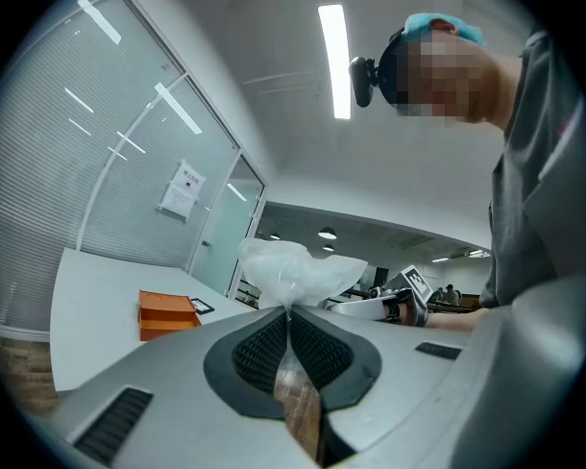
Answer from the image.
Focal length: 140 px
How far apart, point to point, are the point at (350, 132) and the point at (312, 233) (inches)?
154.6

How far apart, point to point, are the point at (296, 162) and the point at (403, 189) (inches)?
81.8

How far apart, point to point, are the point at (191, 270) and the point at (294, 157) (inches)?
108.1

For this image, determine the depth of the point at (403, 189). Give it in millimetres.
2092

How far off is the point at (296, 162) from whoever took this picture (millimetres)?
2764

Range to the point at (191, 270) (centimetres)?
139.9

